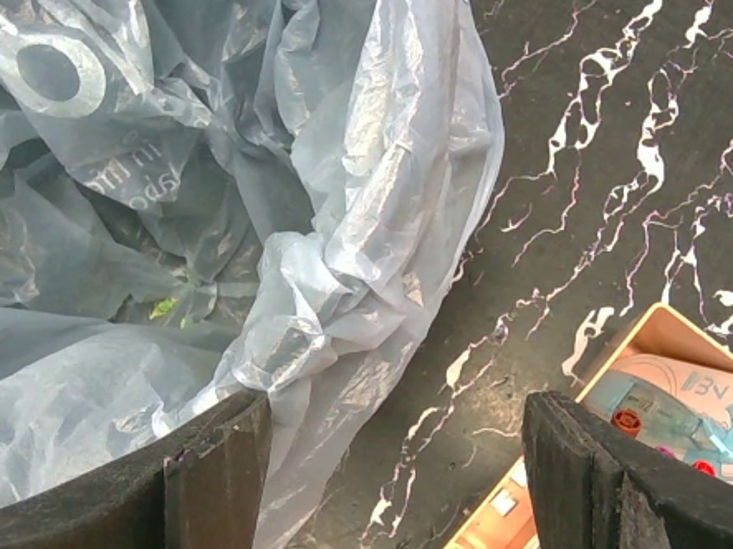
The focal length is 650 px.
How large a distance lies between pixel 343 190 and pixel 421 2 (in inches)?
1.96

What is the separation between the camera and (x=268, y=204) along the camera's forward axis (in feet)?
1.22

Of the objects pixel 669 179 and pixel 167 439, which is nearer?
pixel 167 439

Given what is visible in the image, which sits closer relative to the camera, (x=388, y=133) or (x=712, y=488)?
(x=712, y=488)

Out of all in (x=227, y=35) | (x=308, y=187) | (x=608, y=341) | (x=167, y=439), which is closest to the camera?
(x=167, y=439)

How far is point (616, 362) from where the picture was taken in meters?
0.38

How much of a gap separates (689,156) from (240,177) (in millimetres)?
289

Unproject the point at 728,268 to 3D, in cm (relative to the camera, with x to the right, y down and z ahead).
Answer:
(23.1, -0.4, 39.9)

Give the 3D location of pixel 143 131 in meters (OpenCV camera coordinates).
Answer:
(-0.101, -0.064, 0.306)

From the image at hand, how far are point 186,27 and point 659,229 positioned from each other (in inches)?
11.91

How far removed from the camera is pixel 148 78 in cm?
28.6

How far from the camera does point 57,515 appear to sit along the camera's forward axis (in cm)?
7.3

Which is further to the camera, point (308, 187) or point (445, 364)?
point (445, 364)

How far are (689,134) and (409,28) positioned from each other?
0.34 metres

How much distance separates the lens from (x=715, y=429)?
28.6 cm

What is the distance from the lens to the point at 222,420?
0.381 ft

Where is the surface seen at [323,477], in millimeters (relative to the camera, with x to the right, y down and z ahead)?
(-11, 51, 162)

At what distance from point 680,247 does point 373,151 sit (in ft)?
1.04

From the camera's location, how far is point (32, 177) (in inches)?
12.81

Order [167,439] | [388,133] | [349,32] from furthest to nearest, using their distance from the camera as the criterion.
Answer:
[349,32]
[388,133]
[167,439]

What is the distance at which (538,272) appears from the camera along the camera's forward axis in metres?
0.42

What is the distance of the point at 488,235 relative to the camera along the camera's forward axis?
16.94 inches

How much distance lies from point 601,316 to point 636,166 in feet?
0.34
